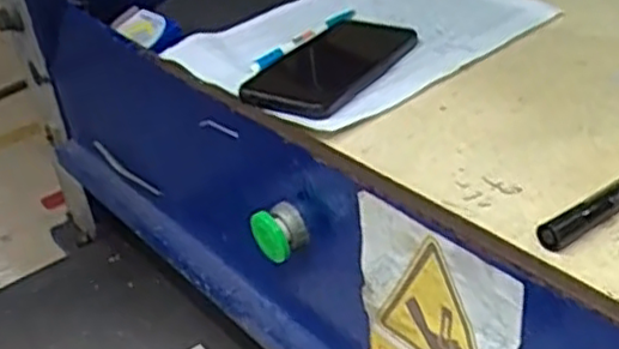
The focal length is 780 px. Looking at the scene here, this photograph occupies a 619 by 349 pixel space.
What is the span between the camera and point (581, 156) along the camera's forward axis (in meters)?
0.493

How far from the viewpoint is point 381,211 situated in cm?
48.0

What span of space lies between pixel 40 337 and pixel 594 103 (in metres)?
0.656

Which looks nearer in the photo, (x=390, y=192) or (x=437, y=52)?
(x=390, y=192)

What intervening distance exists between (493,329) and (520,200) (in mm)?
79

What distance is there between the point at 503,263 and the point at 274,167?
8.74 inches

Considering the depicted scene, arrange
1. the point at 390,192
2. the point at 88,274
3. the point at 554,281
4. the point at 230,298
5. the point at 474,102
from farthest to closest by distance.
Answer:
the point at 88,274 → the point at 230,298 → the point at 474,102 → the point at 390,192 → the point at 554,281

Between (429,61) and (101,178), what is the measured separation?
419 millimetres

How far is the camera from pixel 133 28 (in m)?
0.837

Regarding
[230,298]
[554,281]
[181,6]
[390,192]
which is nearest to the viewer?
[554,281]

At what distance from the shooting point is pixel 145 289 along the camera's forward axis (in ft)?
3.039

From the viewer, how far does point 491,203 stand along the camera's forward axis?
461mm

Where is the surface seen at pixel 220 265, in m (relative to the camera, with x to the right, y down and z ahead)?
(-0.080, 0.083, 0.710)

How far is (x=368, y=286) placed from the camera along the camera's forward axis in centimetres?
51.8

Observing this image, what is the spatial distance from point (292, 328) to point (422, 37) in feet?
0.887

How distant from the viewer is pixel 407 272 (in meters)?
0.480

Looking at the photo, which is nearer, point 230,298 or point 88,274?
point 230,298

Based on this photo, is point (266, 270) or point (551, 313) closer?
point (551, 313)

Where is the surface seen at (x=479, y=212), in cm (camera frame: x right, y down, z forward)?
(10.0, 2.3, 45.6)

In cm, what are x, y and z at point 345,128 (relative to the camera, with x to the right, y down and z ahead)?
(2.5, -3.2, 54.8)

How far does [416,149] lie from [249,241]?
212 millimetres

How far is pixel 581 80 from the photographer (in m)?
0.572

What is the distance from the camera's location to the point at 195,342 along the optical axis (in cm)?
82.0
